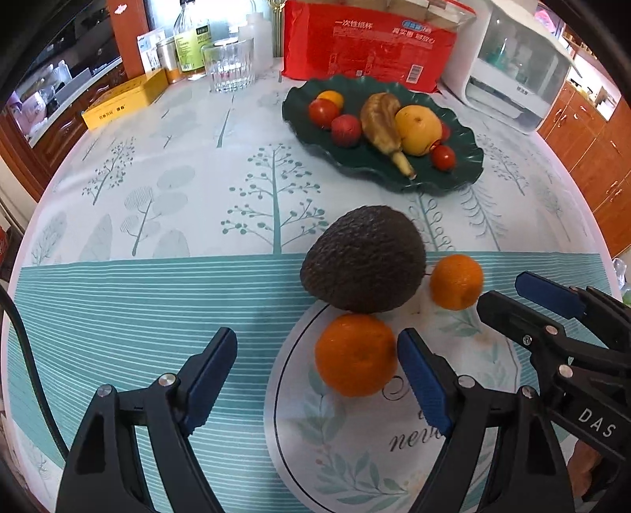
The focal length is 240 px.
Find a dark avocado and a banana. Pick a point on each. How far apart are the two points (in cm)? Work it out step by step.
Dark avocado: at (366, 264), depth ≈ 11.6 cm
Banana: at (378, 113), depth ≈ 18.5 cm
Difference across the image ≈ 14.5 cm
Depth difference = 18.5 - 11.6 = 6.9 cm
Total distance = √(difference across the image² + depth difference²) = √(14.5² + 6.9²) = 16.1 cm
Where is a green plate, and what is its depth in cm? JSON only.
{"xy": [362, 159], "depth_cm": 20.7}
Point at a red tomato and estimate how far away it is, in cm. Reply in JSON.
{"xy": [323, 111], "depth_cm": 21.1}
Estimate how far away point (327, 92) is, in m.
0.23
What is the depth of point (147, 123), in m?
0.26
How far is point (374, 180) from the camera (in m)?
0.21
